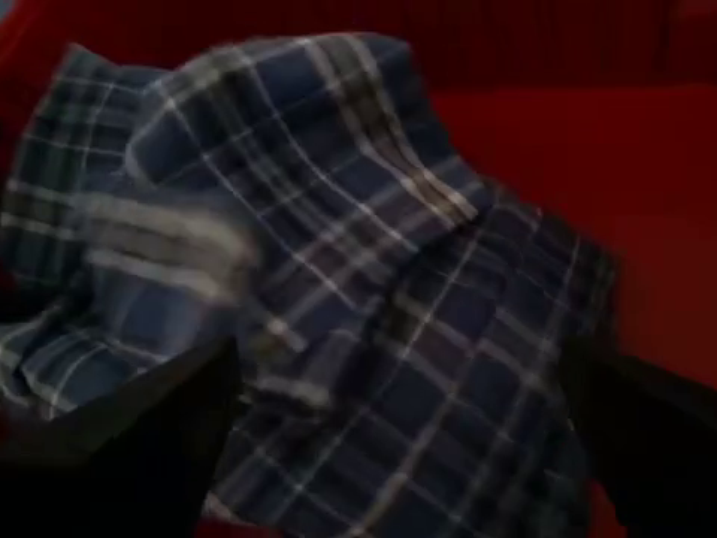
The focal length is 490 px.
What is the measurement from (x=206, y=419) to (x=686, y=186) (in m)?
0.30

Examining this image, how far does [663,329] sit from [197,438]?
251 millimetres

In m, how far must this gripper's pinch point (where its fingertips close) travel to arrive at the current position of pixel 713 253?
0.24

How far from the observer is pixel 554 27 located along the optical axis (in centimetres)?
30.1

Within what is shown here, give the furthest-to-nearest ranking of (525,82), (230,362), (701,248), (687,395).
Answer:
(525,82), (701,248), (230,362), (687,395)

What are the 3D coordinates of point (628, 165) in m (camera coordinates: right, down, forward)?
(0.167, -0.064, 0.300)

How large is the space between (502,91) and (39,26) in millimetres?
317

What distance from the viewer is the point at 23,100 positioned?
0.990 feet

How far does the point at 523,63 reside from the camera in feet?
1.09

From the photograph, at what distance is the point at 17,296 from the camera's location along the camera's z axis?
25.4 cm

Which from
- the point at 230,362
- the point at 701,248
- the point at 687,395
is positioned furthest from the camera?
the point at 701,248

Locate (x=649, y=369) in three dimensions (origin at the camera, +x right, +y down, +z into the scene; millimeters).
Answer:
(51, 18, 86)

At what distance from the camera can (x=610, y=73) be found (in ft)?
1.04

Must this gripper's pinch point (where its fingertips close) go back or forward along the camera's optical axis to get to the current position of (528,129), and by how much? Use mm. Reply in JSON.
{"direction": "forward", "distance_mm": 233}

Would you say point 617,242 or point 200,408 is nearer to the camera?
point 200,408

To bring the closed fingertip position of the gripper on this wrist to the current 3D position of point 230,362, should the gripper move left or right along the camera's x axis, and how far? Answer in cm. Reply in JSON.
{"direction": "left", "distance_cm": 3.6}

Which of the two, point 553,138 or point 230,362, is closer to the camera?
point 230,362

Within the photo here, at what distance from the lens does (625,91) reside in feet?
1.06

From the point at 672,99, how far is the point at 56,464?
365mm

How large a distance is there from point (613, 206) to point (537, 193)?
0.151 feet

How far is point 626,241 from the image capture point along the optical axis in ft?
0.92

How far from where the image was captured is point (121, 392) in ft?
0.25

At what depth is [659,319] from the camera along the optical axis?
0.26 meters

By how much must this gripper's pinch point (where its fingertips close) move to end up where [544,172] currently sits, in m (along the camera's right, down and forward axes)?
(0.114, -0.083, 0.213)

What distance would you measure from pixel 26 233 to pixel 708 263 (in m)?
0.37

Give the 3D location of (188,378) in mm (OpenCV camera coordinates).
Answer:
(-29, 18, 81)

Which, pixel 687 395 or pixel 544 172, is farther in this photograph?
pixel 544 172
